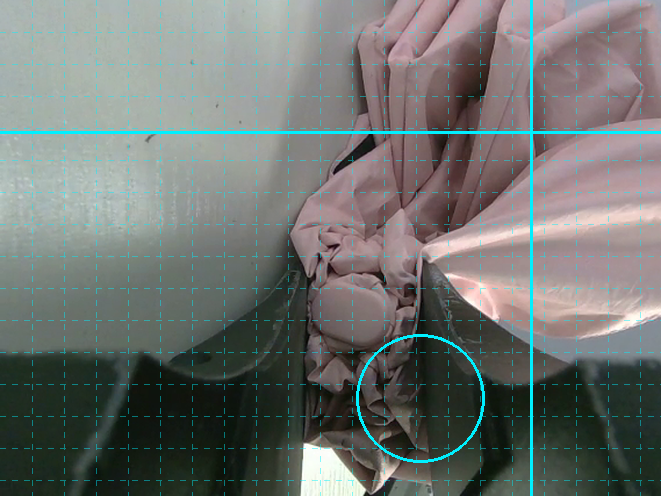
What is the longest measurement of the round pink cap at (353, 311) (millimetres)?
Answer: 22
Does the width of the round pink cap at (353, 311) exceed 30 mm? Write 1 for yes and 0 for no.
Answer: 0
